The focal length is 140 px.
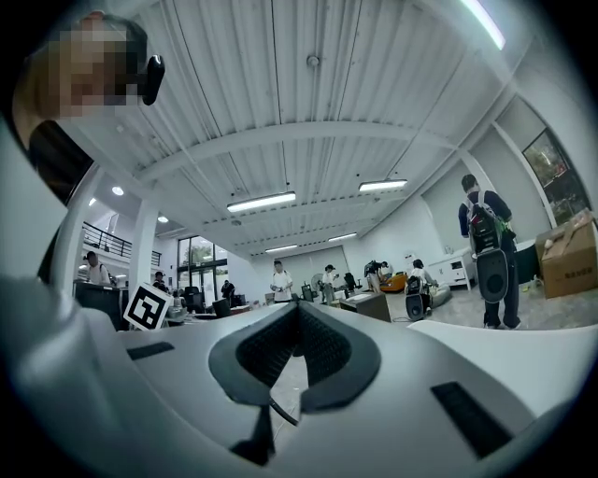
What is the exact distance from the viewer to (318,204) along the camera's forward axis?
3.246 meters

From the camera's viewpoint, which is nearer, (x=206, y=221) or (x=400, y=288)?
(x=206, y=221)

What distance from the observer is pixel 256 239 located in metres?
4.577

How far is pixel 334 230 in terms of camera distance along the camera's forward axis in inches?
204.97

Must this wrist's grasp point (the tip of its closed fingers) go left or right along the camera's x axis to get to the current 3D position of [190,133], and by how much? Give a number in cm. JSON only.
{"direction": "left", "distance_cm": 124.7}

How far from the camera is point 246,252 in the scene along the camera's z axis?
5.371 metres

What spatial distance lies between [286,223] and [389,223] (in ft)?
11.881

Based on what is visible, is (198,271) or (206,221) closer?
(206,221)

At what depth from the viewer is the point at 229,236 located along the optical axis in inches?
153.38

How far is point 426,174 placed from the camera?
259.5 centimetres

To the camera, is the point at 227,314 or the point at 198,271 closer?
the point at 227,314

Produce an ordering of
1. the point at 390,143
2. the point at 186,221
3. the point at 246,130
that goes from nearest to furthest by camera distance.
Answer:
the point at 246,130 < the point at 390,143 < the point at 186,221

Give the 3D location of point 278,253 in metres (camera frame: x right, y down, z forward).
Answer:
(-0.929, 0.776, 5.861)

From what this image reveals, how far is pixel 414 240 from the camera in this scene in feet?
11.701

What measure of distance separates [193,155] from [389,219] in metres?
5.467

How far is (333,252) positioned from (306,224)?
6.965 feet

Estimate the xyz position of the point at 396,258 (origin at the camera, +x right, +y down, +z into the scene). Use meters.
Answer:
(3.372, 0.817, 4.405)

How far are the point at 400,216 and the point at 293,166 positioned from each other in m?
3.847

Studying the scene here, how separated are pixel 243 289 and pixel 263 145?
5.896m

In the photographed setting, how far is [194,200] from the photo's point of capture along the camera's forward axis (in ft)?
7.101

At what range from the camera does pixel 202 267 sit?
6.372 meters

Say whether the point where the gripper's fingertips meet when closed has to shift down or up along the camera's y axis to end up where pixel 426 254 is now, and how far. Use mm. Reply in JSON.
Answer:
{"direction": "down", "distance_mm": 491}

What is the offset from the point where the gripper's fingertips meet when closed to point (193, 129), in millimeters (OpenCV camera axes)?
(-1179, -1226, 1011)

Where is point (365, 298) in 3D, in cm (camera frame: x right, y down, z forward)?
(92.8, 90.8, 182.5)

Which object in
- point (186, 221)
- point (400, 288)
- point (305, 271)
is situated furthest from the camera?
point (305, 271)

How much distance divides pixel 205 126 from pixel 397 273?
611.9cm

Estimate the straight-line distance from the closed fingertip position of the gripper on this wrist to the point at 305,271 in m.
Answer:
5.761
